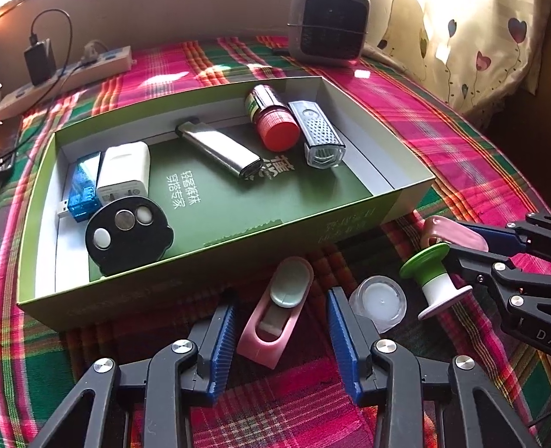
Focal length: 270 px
**Question:** Camera-to-grey-green lid @ (x=289, y=287) range? Tell me briefly.
**Answer:** Roughly 11.2 centimeters.

**Question:** Which one is closer to the lens, the black key fob @ (x=128, y=234) or the silver lighter @ (x=220, y=148), in this image? Answer in a sentence.
**Answer:** It's the black key fob.

**Question:** Estimate how far from the lens the green-and-white spool @ (x=435, y=277) is. Tell me briefly.
**Answer:** Roughly 12.0 centimeters.

**Question:** Give me the depth of the heater @ (x=328, y=21). Answer in a sentence.
**Answer:** The heater @ (x=328, y=21) sits about 29.4 centimeters away.

**Question:** Measure how far the green-and-white spool @ (x=435, y=277) and the silver lighter @ (x=220, y=148) are from each other. Tell me briefly.
**Answer:** About 15.6 centimeters.

**Question:** Between the green box @ (x=194, y=282) and the spot at pixel (x=159, y=156), what's closest to the camera? Answer in a sentence.
**Answer:** The green box @ (x=194, y=282) is closer to the camera.

**Question:** which one is more distant the spot at pixel (x=342, y=151) or the spot at pixel (x=418, y=110)
Answer in a sentence.
**Answer:** The more distant is the spot at pixel (x=418, y=110).

**Question:** Work out how much farther the spot at pixel (x=184, y=148) lies from the camera than the spot at pixel (x=315, y=377) does. Tell me briefly.
**Answer:** Approximately 8.4 centimeters.

